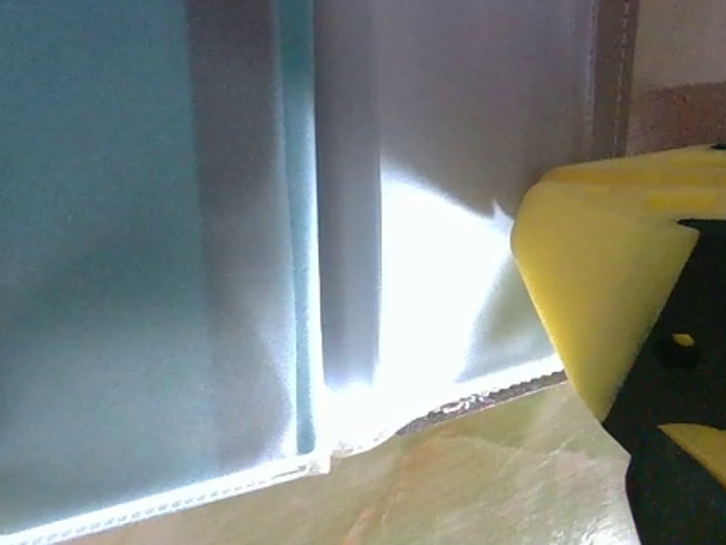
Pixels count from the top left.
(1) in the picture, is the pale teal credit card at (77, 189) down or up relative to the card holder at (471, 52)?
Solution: Down.
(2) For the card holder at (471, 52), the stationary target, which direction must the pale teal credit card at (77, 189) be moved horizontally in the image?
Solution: Right.
